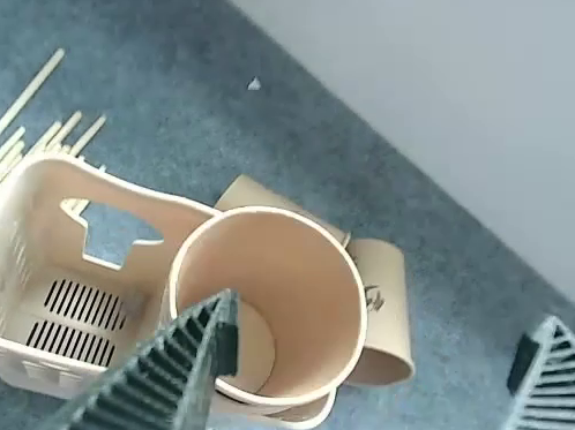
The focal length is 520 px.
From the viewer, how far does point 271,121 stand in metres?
0.452

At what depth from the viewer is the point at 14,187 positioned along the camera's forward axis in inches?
7.65

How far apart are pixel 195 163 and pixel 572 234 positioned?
335 mm

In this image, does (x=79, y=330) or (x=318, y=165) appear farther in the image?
(x=318, y=165)

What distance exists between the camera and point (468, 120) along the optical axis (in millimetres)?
441

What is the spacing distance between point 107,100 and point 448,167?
30.3cm

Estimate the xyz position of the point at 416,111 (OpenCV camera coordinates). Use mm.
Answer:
(113, -91, 459)

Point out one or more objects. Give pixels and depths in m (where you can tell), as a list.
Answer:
- paper cup (266, 315)
- basket (24, 268): 0.269 m

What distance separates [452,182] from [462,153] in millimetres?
37

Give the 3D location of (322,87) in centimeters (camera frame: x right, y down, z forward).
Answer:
(3.3, -12.1, 49.1)

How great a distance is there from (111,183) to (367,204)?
285mm

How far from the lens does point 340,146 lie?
0.471 m

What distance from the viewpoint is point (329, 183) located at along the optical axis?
451 millimetres

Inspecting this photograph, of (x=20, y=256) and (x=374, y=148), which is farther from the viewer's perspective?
(x=374, y=148)

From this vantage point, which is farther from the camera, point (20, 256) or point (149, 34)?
point (149, 34)

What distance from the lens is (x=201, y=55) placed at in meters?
0.449

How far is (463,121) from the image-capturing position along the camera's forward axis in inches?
17.48

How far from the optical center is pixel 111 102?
1.301 ft
